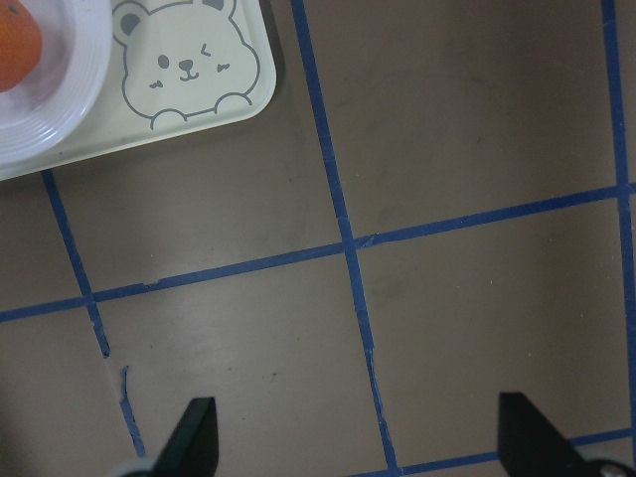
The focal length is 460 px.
the orange at 21,35 left-right relation to gripper:
Left.
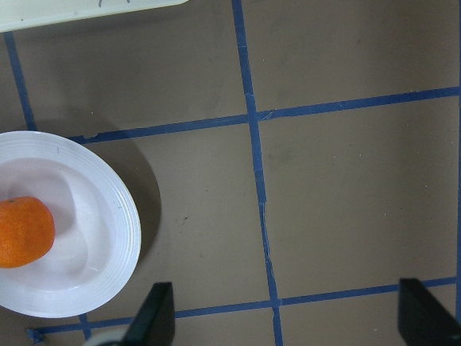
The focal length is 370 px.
the orange at 27,226 left-right relation to gripper:
Left.
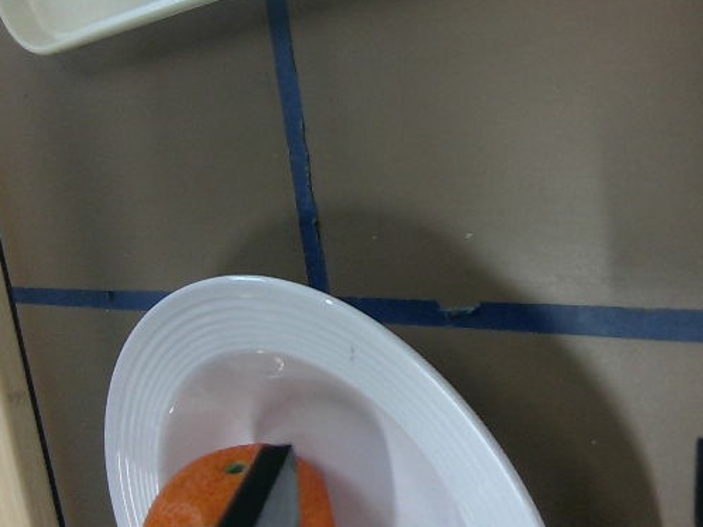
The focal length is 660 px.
the orange at 194,500 left-right relation to gripper:
Left.
